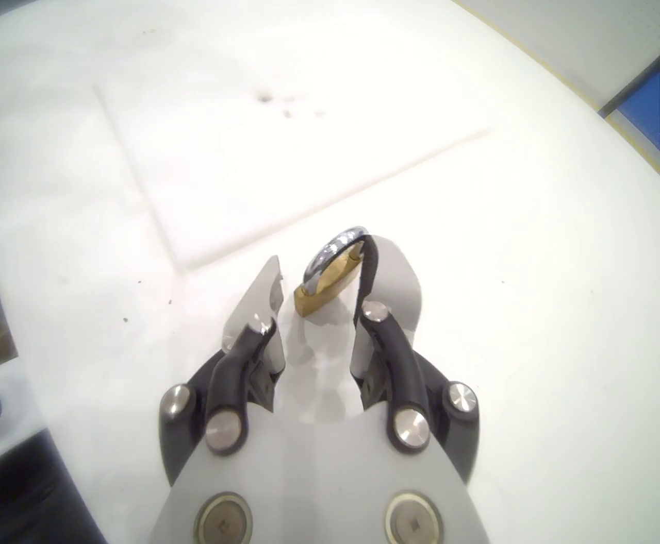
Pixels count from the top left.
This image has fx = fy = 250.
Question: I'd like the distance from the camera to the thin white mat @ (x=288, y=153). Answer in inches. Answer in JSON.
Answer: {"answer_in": 7.2}

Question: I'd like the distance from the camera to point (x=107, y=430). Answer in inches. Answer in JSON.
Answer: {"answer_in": 4.6}

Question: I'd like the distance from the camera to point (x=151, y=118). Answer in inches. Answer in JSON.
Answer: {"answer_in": 7.1}

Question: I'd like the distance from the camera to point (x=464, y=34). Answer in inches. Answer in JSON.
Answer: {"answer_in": 11.7}

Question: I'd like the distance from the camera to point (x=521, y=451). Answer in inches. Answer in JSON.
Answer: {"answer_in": 5.3}

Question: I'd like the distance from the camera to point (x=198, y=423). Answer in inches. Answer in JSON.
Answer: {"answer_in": 2.6}

